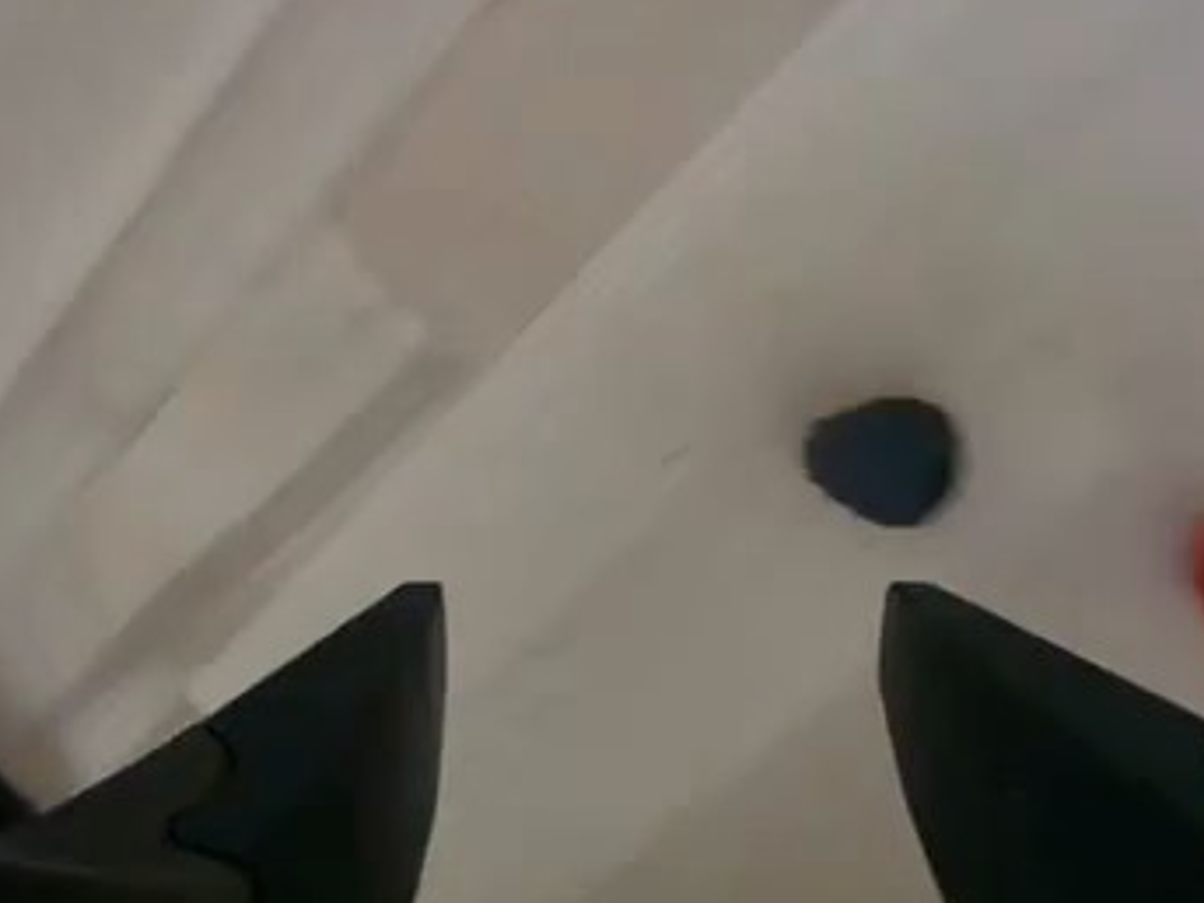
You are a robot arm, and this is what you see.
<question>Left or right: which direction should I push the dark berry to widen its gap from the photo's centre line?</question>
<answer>right</answer>
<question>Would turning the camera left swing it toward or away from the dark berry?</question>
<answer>away from</answer>
